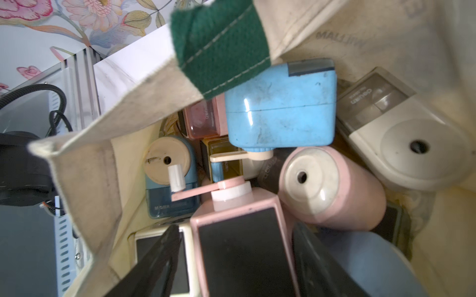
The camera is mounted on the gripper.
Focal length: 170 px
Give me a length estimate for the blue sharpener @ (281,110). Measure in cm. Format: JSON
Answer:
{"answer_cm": 7.9}
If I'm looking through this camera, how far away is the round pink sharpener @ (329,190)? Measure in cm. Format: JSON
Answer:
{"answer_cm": 10.8}
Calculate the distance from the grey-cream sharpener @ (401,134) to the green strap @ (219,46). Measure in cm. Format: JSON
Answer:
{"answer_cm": 12.0}
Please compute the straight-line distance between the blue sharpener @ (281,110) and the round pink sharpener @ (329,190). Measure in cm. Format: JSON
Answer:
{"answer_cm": 5.9}
